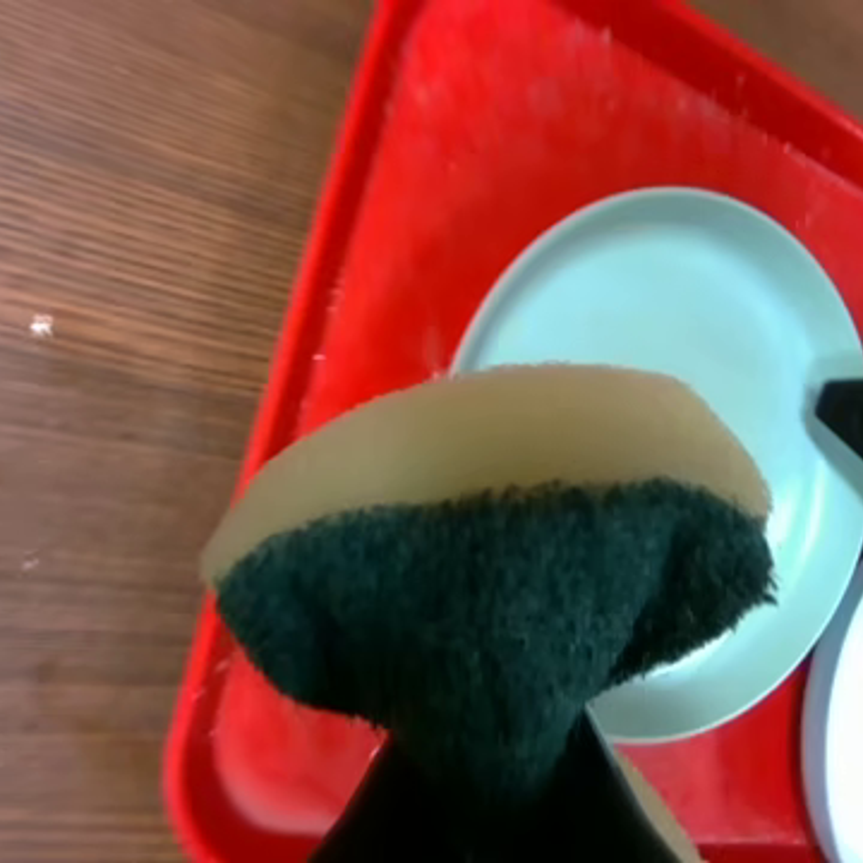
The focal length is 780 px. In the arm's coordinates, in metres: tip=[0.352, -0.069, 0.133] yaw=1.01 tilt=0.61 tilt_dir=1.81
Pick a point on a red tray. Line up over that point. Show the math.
Red tray: at (538, 106)
Going straight down, the gripper lands at: (277, 533)
Error right in the image ≈ 0.081 m
Error up in the image ≈ 0.135 m
Image right, in the arm's axes = (cos(yaw), sin(yaw)) = (cos(1.01), sin(1.01)) = (0.532, 0.847)
Image up, in the arm's axes = (-sin(yaw), cos(yaw)) = (-0.847, 0.532)
Move = error right × image right + error up × image up = 0.081 × (0.532, 0.847) + 0.135 × (-0.847, 0.532) = (-0.071, 0.140) m
New position = tip + move = (0.352, -0.069) + (-0.071, 0.140) = (0.281, 0.071) m
Length of the move = √((-0.071)² + 0.140²) = 0.157 m
Already lined up (within 0.02 m)? 0.157 ≥ 0.02, so no
